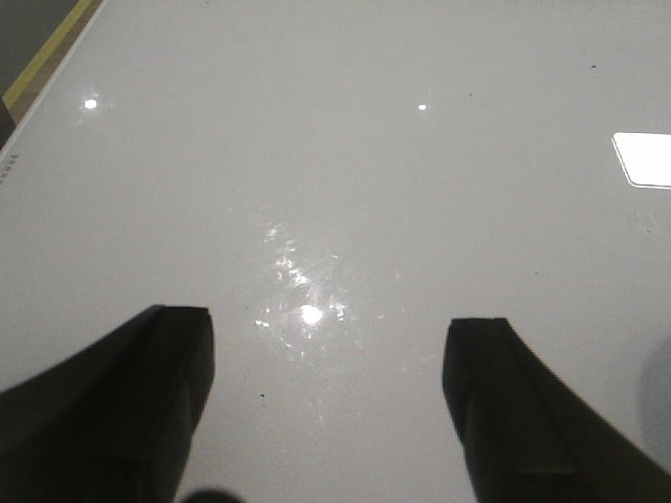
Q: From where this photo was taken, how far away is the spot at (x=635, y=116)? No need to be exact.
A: That's 55 cm.
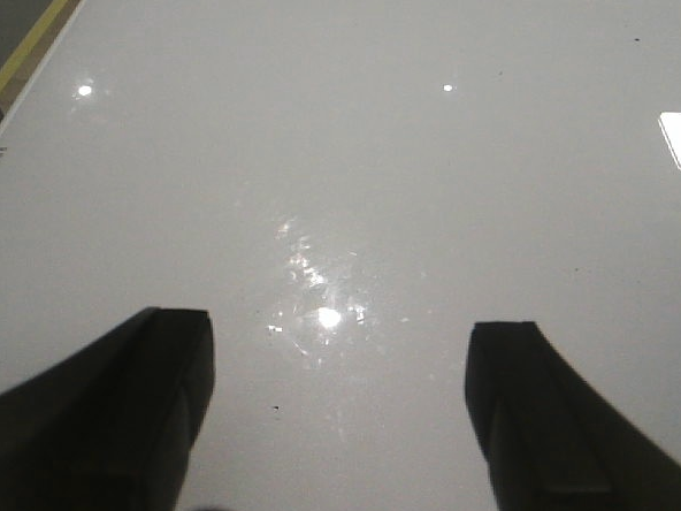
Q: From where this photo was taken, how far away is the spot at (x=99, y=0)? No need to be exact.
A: That's 66 cm.
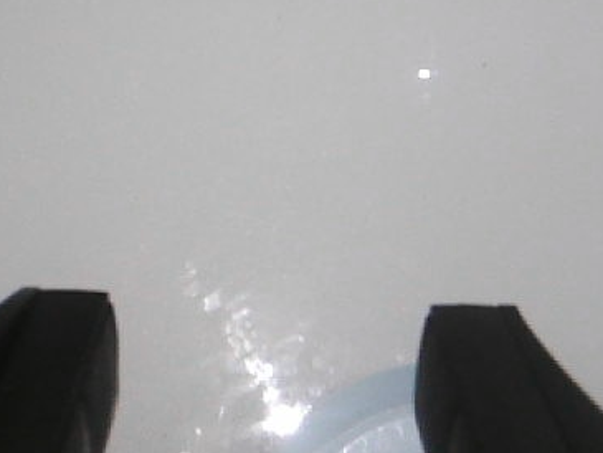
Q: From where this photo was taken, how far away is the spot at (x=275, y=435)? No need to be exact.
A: That's 40 cm.
